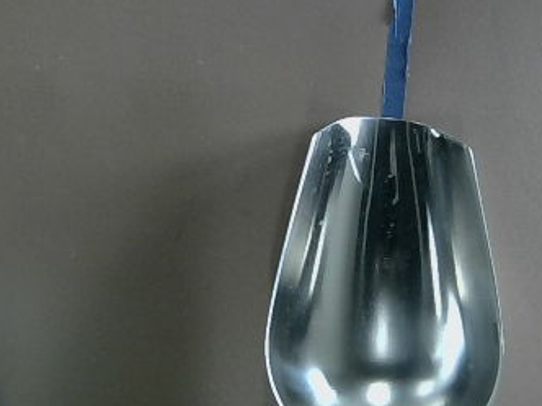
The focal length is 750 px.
<question>How much distance separates the camera from the empty metal scoop at (387, 313), in meters?</question>
<answer>That's 0.321 meters.</answer>
<question>Quick check: how far is the empty metal scoop at (387, 313) from the point at (240, 367), in meters?</question>
<answer>My estimate is 0.075 meters.</answer>
<question>How far away from the viewer does the point at (226, 390) sit, in meters?</question>
<answer>That's 0.350 meters.</answer>
<question>Please tell me the depth of the point at (139, 57) as seen from the camera. Measure in meters.</question>
<answer>Its depth is about 0.346 meters.</answer>
<question>What distance is there between the point at (90, 28) and the point at (263, 388), in meters?</question>
<answer>It's about 0.184 meters.</answer>
<question>Depth estimate for the point at (266, 157), please. Measure in meters.</question>
<answer>It's roughly 0.346 meters from the lens.</answer>
